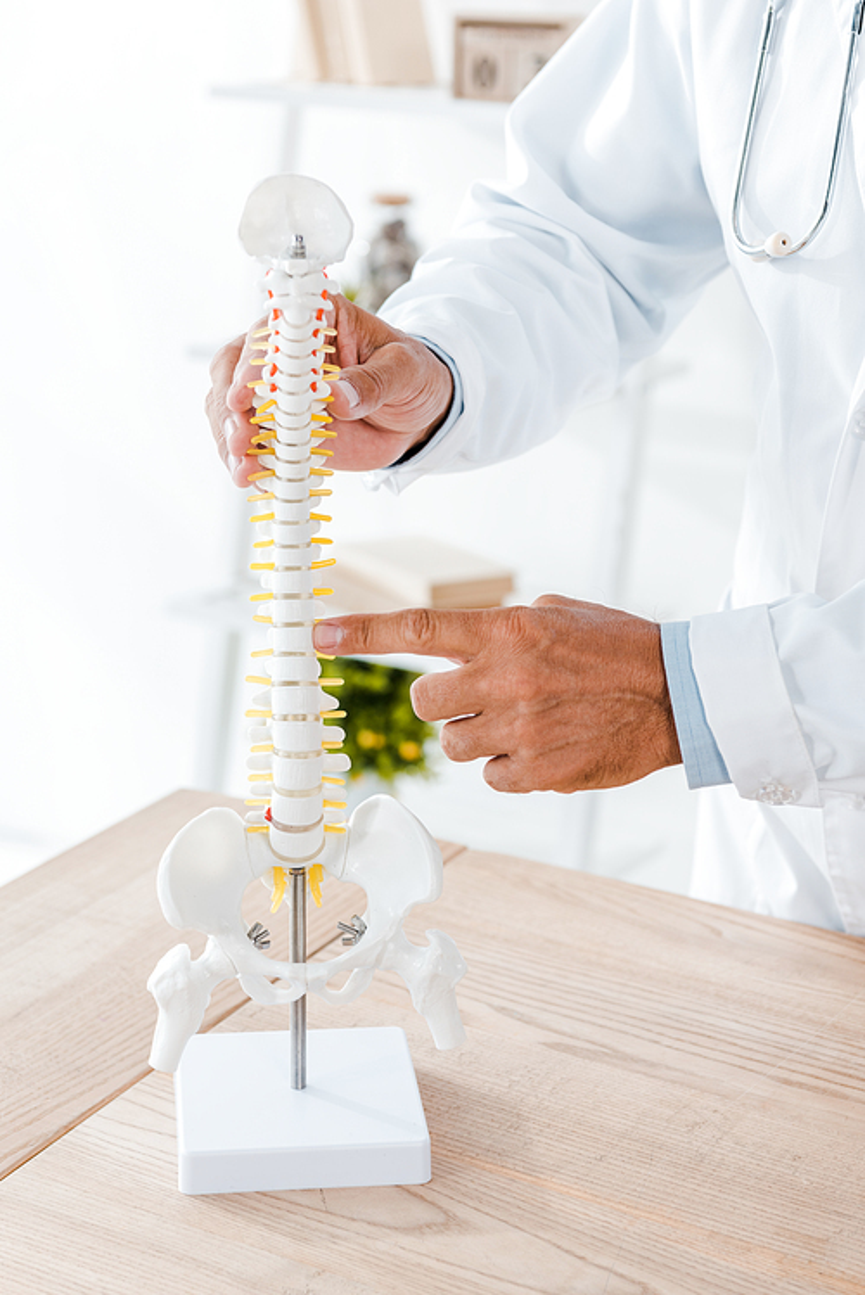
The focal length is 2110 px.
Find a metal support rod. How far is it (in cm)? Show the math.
Location: (298, 958)
Opposite edges: (298, 868), (298, 1086)
Span in the image = 1086 − 868 = 218 px
True span ≈ 10.5 cm
Depth = focal length × true span ÷ span in the image = 2110 × 10.5 ÷ 218 = 101.6 cm
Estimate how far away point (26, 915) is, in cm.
120.9
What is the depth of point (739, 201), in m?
1.250
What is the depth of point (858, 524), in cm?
119.5
